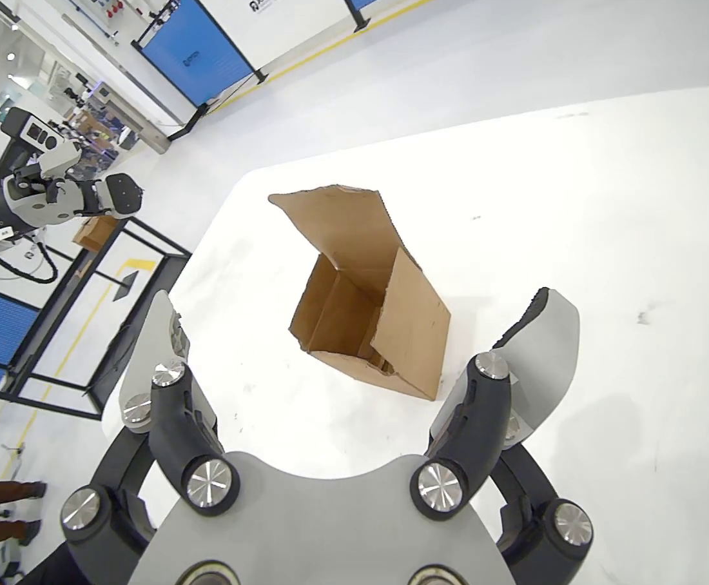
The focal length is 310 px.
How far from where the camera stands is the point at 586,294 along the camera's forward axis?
0.24m

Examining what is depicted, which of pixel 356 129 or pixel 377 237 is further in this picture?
pixel 356 129

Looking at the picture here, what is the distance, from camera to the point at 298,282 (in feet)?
1.41

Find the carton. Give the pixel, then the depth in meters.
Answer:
(363,304), 0.318 meters

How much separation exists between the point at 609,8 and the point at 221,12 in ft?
9.72

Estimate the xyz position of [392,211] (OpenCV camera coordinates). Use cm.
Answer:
(4.2, -10.3, 39.7)

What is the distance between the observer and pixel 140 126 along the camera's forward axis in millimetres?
3457

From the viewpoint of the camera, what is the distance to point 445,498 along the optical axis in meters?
0.06

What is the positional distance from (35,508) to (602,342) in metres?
2.82

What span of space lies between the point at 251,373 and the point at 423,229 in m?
0.28

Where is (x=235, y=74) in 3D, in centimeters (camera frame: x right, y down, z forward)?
(-131.9, -235.1, 307.8)

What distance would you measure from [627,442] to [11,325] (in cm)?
358.9

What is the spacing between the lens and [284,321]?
0.41 m

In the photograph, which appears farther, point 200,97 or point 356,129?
point 200,97

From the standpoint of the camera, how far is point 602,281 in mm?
240

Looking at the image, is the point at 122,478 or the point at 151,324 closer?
the point at 122,478

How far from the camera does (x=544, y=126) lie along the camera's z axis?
0.33 meters

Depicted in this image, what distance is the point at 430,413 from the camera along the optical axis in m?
0.27
